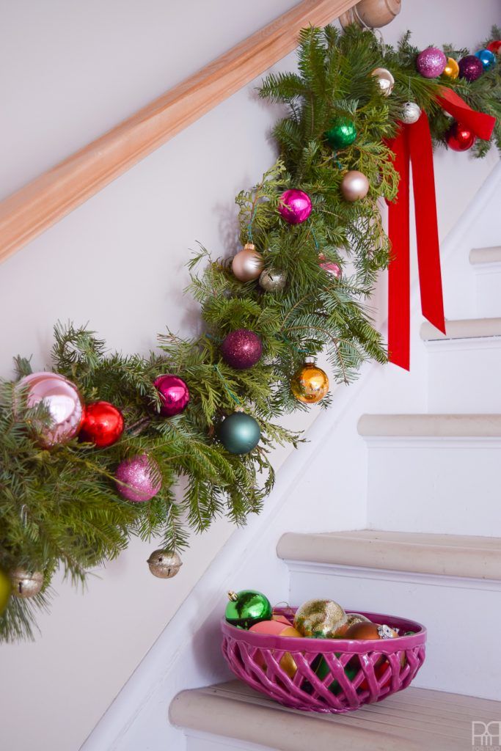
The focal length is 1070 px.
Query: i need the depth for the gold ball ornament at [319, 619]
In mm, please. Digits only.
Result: 1474
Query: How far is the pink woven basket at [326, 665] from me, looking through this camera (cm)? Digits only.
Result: 139.1
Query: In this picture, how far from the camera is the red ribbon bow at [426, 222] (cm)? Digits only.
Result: 202.5
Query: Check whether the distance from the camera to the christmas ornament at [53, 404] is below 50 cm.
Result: no
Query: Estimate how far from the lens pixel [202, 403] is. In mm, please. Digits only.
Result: 1404
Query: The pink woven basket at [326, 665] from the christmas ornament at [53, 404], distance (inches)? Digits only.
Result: 20.1
